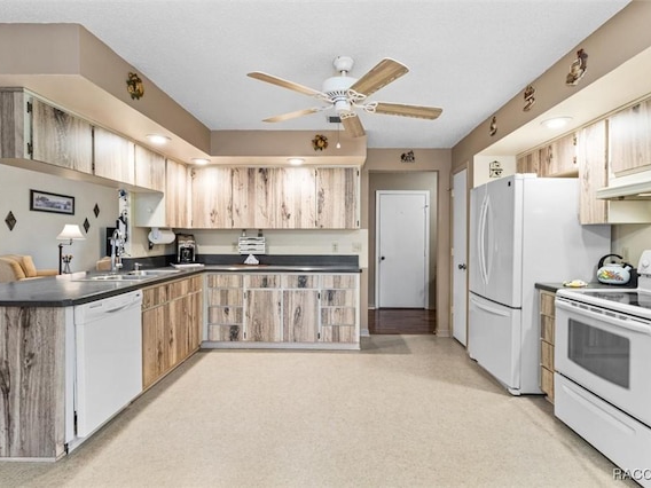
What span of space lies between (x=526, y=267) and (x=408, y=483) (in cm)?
184

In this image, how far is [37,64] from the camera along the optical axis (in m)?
2.04

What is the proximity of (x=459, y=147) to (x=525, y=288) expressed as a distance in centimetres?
216

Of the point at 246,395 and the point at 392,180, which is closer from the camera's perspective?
the point at 246,395

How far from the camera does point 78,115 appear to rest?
2605mm

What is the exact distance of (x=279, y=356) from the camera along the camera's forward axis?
3894 millimetres

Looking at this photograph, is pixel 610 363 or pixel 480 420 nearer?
pixel 610 363

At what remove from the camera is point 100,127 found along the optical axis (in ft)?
9.38

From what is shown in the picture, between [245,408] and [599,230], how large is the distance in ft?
9.77

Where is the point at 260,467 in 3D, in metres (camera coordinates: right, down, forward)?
(-0.34, 1.18, 1.99)

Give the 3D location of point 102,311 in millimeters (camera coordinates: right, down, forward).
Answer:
(-1342, 404, 2298)

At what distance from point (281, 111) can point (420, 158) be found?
210 cm

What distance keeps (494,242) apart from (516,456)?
1.68 m

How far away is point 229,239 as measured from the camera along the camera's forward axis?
4.78m

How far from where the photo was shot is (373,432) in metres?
2.35

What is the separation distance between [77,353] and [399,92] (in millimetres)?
2716

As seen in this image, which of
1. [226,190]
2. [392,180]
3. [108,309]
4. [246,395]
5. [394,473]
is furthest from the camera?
[392,180]

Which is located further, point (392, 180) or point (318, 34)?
point (392, 180)

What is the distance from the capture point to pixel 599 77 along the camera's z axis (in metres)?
2.00

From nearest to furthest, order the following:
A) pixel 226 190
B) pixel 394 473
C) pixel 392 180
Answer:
pixel 394 473 < pixel 226 190 < pixel 392 180

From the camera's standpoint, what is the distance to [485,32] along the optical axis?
6.65 feet

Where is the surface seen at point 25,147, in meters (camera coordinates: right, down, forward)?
(-1.72, -0.56, 2.20)

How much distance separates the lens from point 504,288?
3007 millimetres
